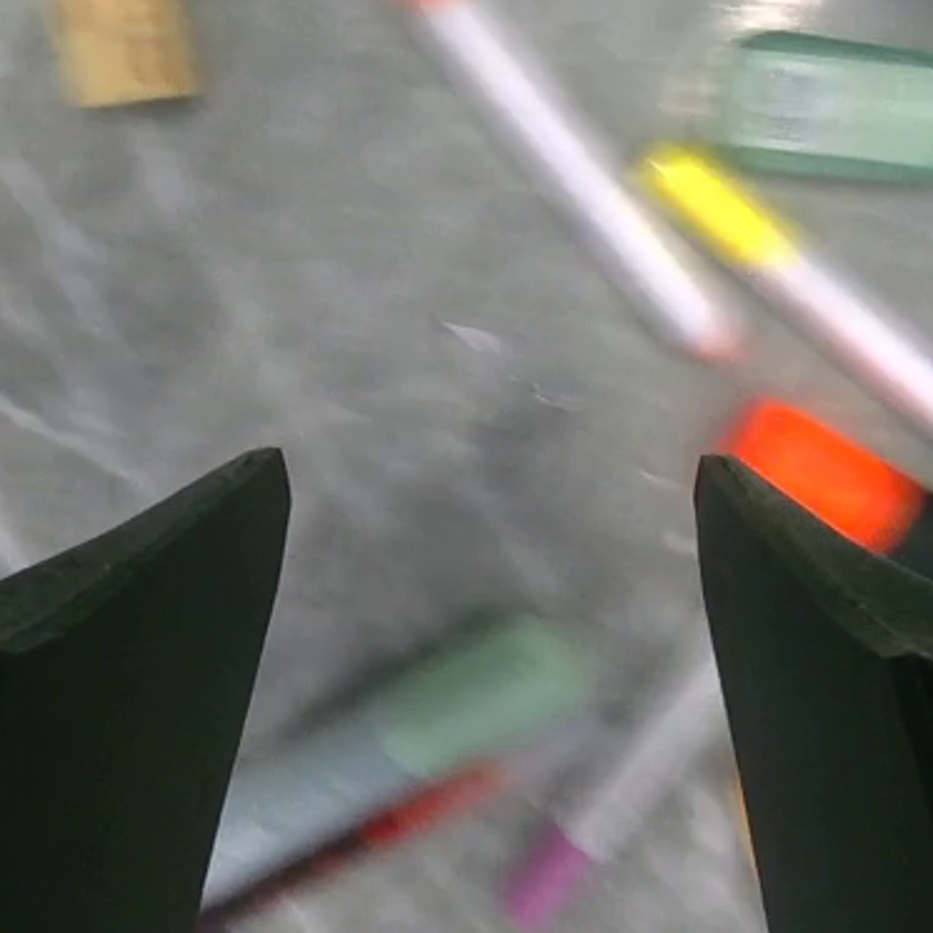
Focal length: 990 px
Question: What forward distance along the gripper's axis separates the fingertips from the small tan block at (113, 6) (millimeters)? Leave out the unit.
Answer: 93

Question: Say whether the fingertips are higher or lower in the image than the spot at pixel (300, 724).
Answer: higher

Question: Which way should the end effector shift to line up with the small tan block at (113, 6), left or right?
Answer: left

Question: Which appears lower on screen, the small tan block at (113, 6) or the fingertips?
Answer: the fingertips

